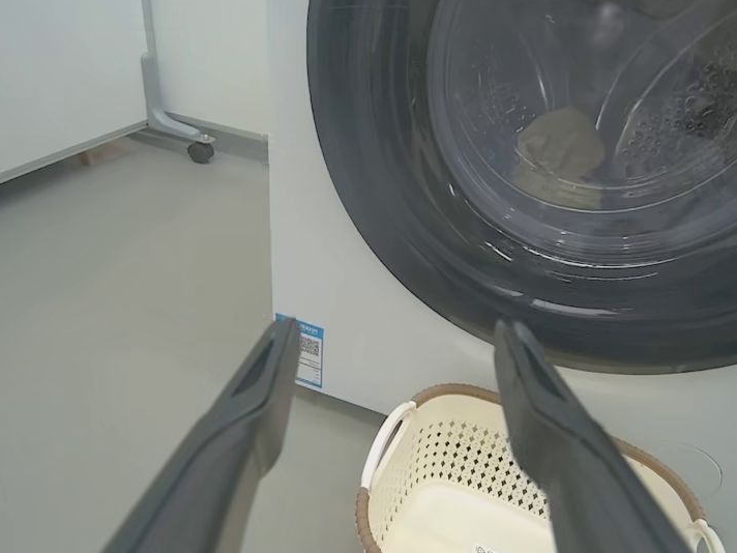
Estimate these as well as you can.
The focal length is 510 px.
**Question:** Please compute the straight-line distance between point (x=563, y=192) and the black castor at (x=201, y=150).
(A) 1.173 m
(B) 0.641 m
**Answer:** (A)

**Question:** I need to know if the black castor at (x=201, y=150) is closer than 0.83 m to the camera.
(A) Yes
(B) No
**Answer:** (B)

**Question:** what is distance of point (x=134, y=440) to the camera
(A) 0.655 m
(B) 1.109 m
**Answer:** (A)

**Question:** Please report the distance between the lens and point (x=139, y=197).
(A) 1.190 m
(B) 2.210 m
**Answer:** (A)

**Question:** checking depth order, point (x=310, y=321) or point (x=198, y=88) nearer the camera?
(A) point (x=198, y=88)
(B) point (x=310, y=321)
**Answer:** (B)

